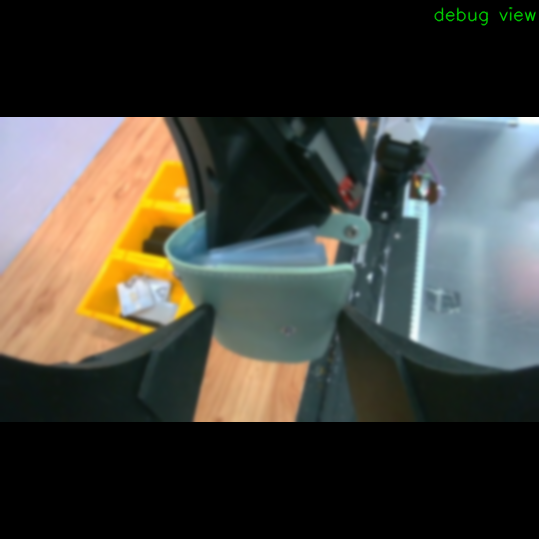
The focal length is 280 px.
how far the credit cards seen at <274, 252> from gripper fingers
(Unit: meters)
about 0.037 meters
